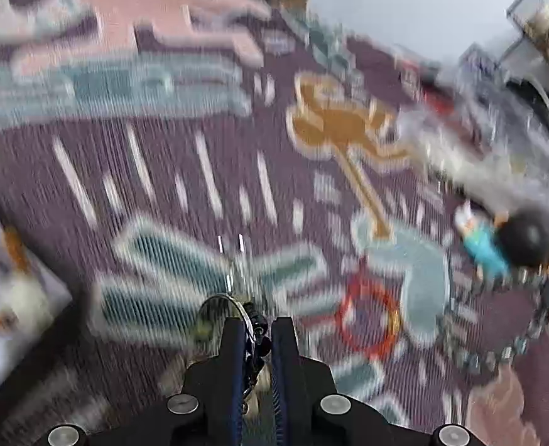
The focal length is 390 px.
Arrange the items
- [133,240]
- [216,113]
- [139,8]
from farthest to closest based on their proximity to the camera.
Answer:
[139,8] > [216,113] > [133,240]

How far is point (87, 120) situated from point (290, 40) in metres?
0.27

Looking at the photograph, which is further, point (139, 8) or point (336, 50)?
point (336, 50)

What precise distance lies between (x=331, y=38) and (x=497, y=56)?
57.4cm

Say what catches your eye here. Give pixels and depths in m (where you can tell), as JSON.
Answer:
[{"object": "patterned cloth", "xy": [158, 119], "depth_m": 0.253}, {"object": "red bracelet", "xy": [369, 317]}]

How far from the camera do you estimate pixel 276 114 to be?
32.1 centimetres

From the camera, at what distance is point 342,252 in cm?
27.1

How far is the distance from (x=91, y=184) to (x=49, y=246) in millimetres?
46

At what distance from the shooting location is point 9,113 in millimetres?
195

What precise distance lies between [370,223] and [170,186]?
0.529 feet

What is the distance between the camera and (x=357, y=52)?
47.7 centimetres

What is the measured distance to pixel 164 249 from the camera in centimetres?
20.5

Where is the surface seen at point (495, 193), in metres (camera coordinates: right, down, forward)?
(0.231, -0.031, 0.355)

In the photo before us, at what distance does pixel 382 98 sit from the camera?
0.45 meters

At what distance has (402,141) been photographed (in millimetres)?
375

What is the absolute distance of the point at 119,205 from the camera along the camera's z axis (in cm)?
20.4

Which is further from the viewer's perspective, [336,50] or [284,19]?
[336,50]

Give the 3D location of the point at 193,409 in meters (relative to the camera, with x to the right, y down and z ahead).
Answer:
(-0.017, 0.040, 0.075)
